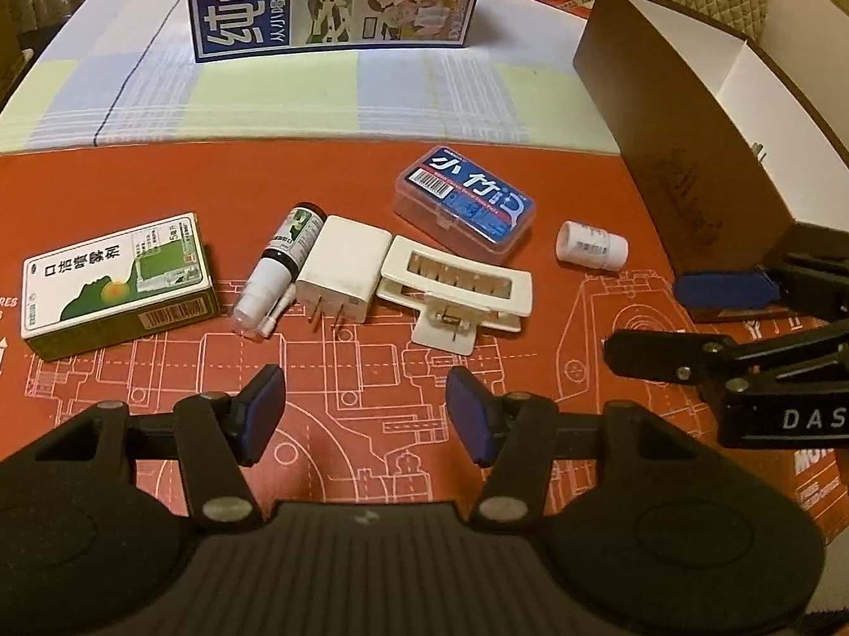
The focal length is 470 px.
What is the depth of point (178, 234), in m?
0.251
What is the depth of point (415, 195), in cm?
29.5
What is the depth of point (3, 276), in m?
0.252
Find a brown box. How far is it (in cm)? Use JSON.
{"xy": [742, 176], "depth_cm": 23.1}
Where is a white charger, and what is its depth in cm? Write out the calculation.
Location: (339, 279)
Endpoints: (325, 314), (358, 222)
Size in pixels = sqrt((358 - 325)^2 + (314 - 222)^2) = 98 px
Actual size: about 5.6 cm
Depth = focal length * actual size / size in pixels = 470 * 5.6 / 98 = 26.9 cm
